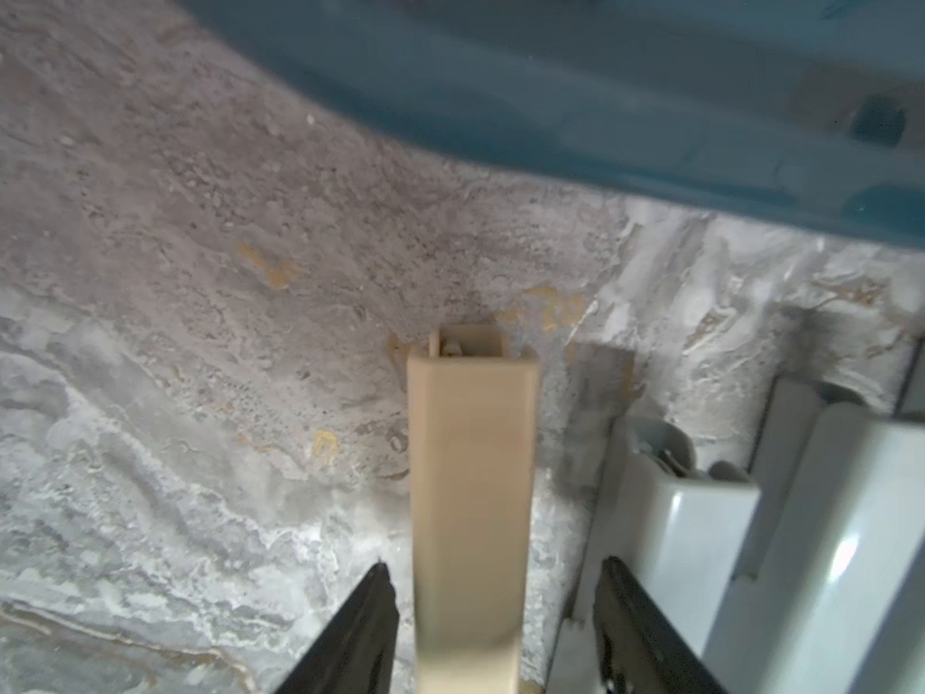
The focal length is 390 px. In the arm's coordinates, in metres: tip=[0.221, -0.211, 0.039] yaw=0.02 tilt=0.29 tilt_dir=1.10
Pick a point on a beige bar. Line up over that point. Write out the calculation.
Beige bar: at (473, 623)
Spot straight below the gripper: (498, 573)
Gap right in the image ≈ -0.006 m
Gap up in the image ≈ -0.009 m
Image right, in the arm's axes = (cos(yaw), sin(yaw)) = (cos(0.02), sin(0.02)) = (1.000, 0.020)
Image up, in the arm's axes = (-sin(yaw), cos(yaw)) = (-0.020, 1.000)
Move = gap right × image right + gap up × image up = -0.006 × (1.000, 0.020) + (-0.009) × (-0.020, 1.000) = (-0.006, -0.009) m
Goal = tip + move = (0.221, -0.211) + (-0.006, -0.009) = (0.215, -0.220) m
Distance to move = √((-0.006)² + (-0.009)²) = 0.011 m
Lined up already (within 0.02 m)? 0.011 < 0.02, so yes
